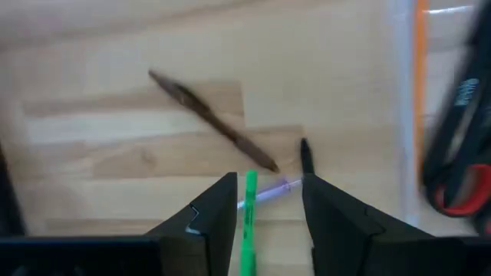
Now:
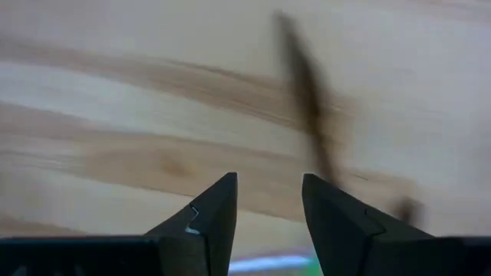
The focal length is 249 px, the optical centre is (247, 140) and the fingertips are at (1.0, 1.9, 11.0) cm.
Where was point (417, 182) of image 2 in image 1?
[302, 124]
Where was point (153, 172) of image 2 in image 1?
[134, 166]
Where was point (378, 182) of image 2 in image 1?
[277, 133]
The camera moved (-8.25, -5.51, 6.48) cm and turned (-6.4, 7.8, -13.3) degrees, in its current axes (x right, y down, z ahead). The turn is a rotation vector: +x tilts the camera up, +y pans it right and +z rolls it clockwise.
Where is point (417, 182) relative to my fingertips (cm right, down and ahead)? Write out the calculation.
In image 1: (302, 124)
Lens distortion: small
Corrected for the turn = (302, 124) rotated by (6.4, -7.8, 13.3) degrees = (273, 106)
Shift in x = 273 - 417 = -144 px
Pixels from centre = 273 - 247 = 26 px
Depth = (focal length * move right - pixels from centre * move ahead) / shift = (249 * (-8.25) - 26 * 6.48) / (-144) = (-2054.25 - 168.48) / (-144) = -2222.73 / (-144) = 15.4 cm
Right of the camera = (x - centre x) * depth / focal length = (417 - 247) * 15.4 / 249 = 10.5 cm
Down from the camera = (y - centre y) * depth / focal length = (182 - 140) * 15.4 / 249 = 2.6 cm
Offset = (right, down, depth) - fingertips = (10.5, 2.6, 15.4) - (1.0, 1.9, 11.0) = (9.5, 0.7, 4.4) cm
Would closing now pinch that exact spot? no
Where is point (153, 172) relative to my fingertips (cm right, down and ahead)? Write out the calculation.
In image 1: (134, 166)
Lens distortion: small
Corrected for the turn = (134, 166) rotated by (6.4, -7.8, 13.3) degrees = (90, 106)
Shift in y = 106 - 172 = -66 px
Pixels from centre = 106 - 140 = -34 px
Depth = (focal length * move down - pixels from centre * move ahead) / shift = (249 * (-5.51) - (-34) * 6.48) / (-66) = (-1371.99 - (-220.32)) / (-66) = -1151.67 / (-66) = 17.4 cm
Right of the camera = (x - centre x) * depth / focal length = (153 - 247) * 17.4 / 249 = -6.6 cm
Down from the camera = (y - centre y) * depth / focal length = (172 - 140) * 17.4 / 249 = 2.2 cm
Offset = (right, down, depth) - fingertips = (-6.6, 2.2, 17.4) - (1.0, 1.9, 11.0) = (-7.6, 0.3, 6.4) cm
Would closing now pinch that exact spot? no
